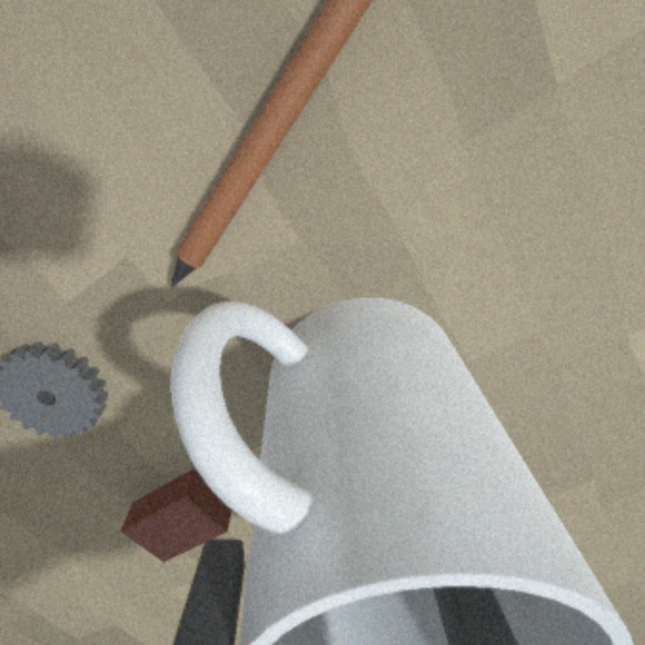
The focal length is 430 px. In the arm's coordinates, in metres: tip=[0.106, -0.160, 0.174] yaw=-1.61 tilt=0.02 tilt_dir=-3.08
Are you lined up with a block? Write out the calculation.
Block: at (176, 518)
Where the gripper would land: (323, 379)
Error right in the picture: about -0.062 m
Error up in the picture: about -0.065 m
Picture right, in the arm's axes = (cos(yaw), sin(yaw)) = (cos(-1.61), sin(-1.61)) = (-0.039, -0.999)
Picture up, in the arm's axes = (-sin(yaw), cos(yaw)) = (0.999, -0.039)
Move = error right * picture right + error up * picture up = -0.062 * (-0.039, -0.999) + (-0.065) * (0.999, -0.039) = (-0.063, 0.064) m
Target = tip + move = (0.106, -0.160) + (-0.063, 0.064) = (0.043, -0.096) m
Distance to move = sqrt((-0.063)^2 + 0.064^2) = 0.090 m
Lined up (within 0.02 m)? 0.090 >= 0.02, so no
